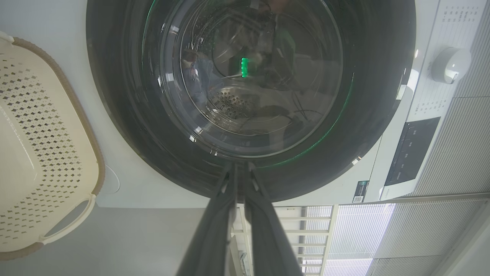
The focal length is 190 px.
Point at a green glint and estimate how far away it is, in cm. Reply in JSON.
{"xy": [244, 58], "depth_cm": 35.7}
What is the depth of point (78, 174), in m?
0.38
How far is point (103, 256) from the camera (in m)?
0.56
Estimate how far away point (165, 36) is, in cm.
31.9
